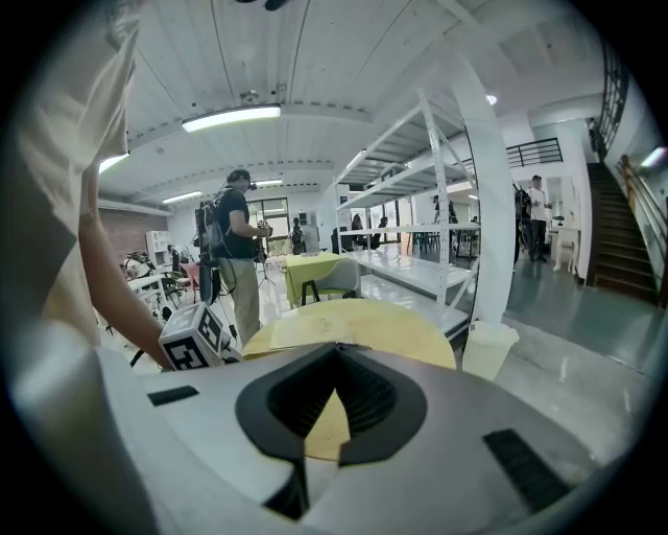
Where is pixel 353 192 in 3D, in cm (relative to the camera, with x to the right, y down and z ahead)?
(64.6, -259.9, 557.7)

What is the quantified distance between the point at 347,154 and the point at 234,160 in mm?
2501

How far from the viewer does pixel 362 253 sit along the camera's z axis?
261.1 centimetres

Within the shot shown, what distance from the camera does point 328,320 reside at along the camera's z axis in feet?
1.549

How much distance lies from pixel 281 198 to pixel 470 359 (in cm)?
546.9

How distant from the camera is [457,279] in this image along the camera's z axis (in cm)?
104.7

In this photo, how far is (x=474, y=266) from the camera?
1.042 m

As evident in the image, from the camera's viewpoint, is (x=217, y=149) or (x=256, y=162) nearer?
(x=217, y=149)

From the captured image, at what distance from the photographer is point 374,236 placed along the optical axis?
371.1 cm

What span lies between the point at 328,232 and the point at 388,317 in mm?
4855

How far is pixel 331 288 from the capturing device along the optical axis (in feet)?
4.597

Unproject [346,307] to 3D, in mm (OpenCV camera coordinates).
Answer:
(42, 188, 638)

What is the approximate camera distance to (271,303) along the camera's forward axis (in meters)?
2.552

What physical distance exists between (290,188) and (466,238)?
5.378 metres

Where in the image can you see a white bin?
(487, 350)

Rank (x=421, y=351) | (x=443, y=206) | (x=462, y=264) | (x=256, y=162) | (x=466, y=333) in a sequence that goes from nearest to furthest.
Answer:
(x=421, y=351), (x=443, y=206), (x=466, y=333), (x=462, y=264), (x=256, y=162)

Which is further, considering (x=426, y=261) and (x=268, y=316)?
(x=268, y=316)

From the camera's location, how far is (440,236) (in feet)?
2.858
